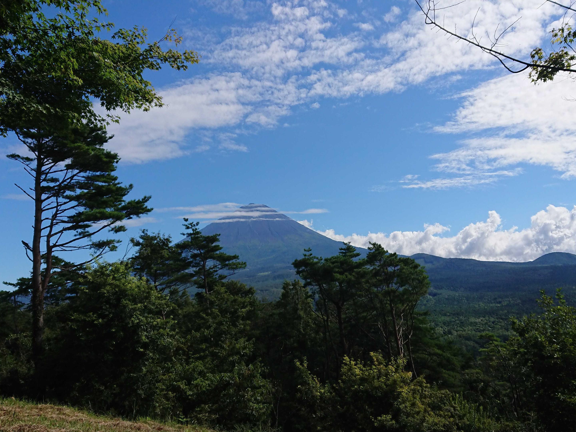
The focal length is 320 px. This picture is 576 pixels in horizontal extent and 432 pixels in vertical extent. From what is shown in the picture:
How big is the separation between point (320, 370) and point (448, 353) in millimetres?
12124

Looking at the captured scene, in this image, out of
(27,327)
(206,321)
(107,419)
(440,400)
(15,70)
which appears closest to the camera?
(15,70)

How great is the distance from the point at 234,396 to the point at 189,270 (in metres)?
16.9

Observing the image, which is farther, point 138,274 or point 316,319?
point 316,319

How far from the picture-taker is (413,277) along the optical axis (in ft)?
82.6

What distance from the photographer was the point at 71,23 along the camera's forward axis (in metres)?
4.40

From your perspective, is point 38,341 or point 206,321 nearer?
point 38,341

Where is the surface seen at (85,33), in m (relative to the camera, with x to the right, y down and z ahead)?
(-2.92, -2.62, 4.56)

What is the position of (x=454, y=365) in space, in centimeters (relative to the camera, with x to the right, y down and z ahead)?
(1504, 1358, 2972)

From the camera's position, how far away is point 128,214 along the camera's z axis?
16.9 meters

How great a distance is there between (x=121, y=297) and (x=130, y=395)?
3.27 metres

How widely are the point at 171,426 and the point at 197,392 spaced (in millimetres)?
7320

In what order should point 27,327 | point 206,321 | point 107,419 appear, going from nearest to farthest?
point 107,419 → point 206,321 → point 27,327

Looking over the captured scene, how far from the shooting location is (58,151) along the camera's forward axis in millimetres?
12860

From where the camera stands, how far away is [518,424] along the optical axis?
1006 cm

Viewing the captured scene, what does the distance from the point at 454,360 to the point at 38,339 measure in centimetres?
3167

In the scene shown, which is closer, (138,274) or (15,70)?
(15,70)

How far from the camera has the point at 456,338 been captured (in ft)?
202

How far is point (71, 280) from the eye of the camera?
47.6 ft

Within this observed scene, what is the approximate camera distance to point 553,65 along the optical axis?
4080 mm

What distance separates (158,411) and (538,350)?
12156 mm

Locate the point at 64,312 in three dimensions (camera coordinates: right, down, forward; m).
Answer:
(-8.05, 3.46, 11.36)

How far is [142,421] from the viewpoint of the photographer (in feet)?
23.2
